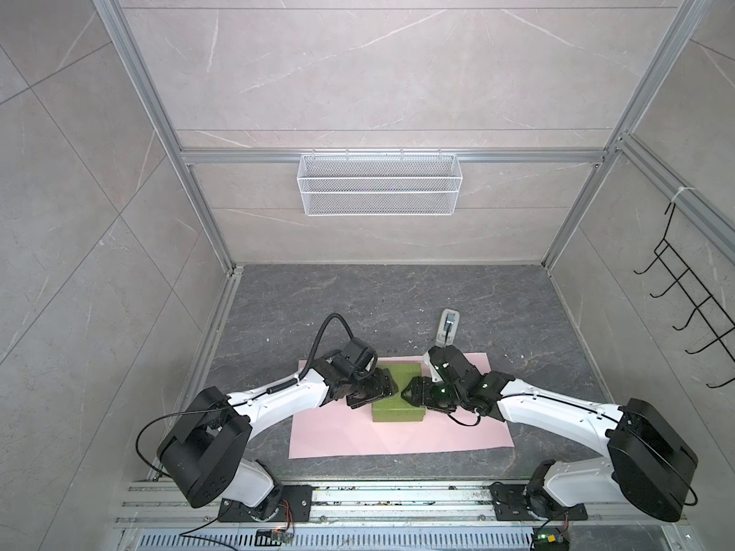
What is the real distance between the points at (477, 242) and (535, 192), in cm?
24.5
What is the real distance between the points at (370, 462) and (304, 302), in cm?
53.9
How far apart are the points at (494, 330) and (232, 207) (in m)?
0.927
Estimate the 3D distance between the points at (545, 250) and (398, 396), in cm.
81.3
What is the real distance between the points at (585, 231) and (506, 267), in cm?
26.5
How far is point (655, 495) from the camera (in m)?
0.421
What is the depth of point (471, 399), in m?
0.637
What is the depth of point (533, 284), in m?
1.180
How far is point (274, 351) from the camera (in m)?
1.003
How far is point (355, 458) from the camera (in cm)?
81.4
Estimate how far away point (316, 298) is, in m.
1.129
